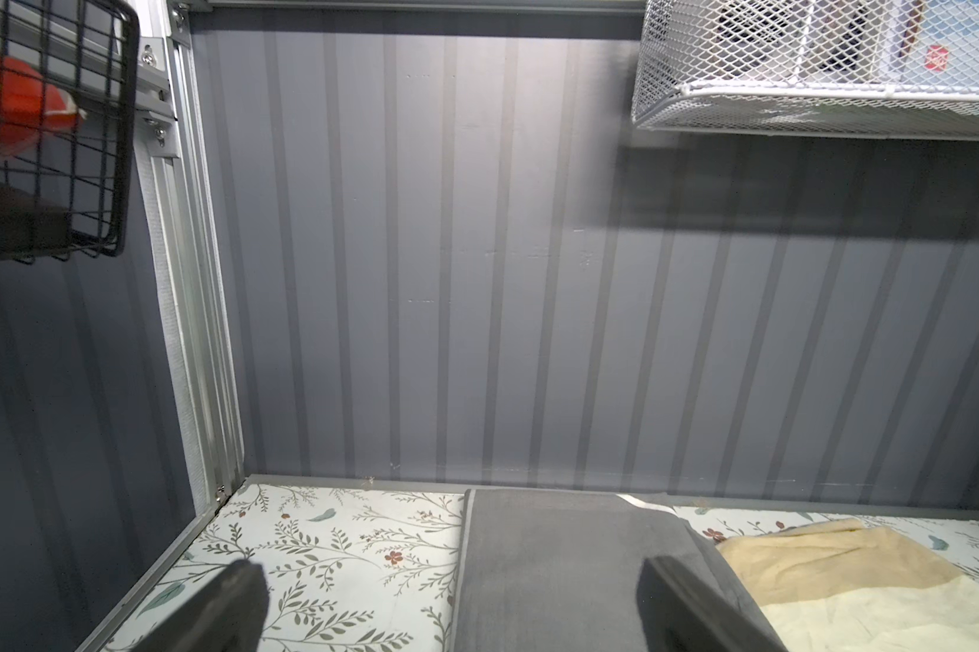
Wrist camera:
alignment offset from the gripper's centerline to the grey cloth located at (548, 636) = 6.8 cm to the right and 19.1 cm down.
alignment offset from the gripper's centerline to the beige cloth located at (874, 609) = 33.0 cm to the right and 21.6 cm down.
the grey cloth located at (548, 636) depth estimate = 26.5 cm.
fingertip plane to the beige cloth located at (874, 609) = 12.5 cm.
